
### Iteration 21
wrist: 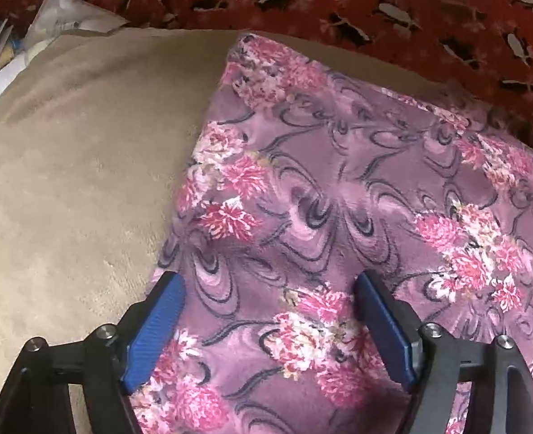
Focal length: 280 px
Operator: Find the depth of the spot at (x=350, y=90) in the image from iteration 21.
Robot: 5.6 in
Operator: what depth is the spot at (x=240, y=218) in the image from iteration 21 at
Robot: 4.8 in

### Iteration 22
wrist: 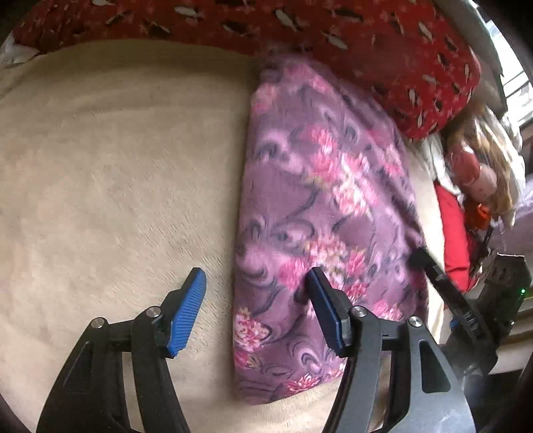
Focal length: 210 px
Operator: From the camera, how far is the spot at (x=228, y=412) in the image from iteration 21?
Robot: 3.4 in
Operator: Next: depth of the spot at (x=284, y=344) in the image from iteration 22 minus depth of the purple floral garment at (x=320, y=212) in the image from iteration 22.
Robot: -0.9 in
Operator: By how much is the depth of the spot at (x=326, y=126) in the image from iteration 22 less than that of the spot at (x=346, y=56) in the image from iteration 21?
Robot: 1.8 in
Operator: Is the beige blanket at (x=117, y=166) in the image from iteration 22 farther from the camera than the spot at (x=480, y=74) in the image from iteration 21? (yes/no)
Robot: No
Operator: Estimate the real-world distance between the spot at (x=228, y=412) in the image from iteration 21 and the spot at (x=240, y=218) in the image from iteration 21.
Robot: 3.2 in
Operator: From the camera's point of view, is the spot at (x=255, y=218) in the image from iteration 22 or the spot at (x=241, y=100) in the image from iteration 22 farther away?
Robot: The spot at (x=241, y=100) in the image from iteration 22
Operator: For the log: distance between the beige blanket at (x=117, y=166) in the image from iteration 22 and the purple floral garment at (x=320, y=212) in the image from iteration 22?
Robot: 5.8 in
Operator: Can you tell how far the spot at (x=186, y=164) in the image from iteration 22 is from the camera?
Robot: 5.6 in
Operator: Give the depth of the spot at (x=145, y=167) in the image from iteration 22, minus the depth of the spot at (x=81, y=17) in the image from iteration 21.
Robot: -4.8 in
